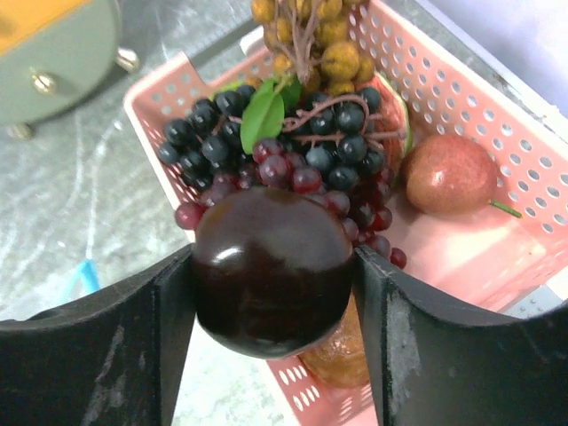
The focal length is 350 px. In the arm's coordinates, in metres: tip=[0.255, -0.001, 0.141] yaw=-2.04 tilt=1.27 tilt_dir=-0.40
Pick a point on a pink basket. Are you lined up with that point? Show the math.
Pink basket: at (500, 250)
Spot straight below the gripper: (283, 249)
Offset right in the image: about 0.130 m
Offset up in the image: about 0.028 m
Image right, in the arm's axes = (cos(yaw), sin(yaw)) = (cos(-2.04), sin(-2.04)) = (-0.452, -0.892)
Image up, in the arm's axes = (-sin(yaw), cos(yaw)) = (0.892, -0.452)
Move = offset right * image right + offset up * image up = 0.130 * (-0.452, -0.892) + 0.028 * (0.892, -0.452) = (-0.034, -0.129) m
New position = tip + move = (0.255, -0.001) + (-0.034, -0.129) = (0.221, -0.130) m
Length of the move = sqrt((-0.034)^2 + (-0.129)^2) = 0.133 m
Lined up (within 0.02 m)? 0.133 >= 0.02, so no
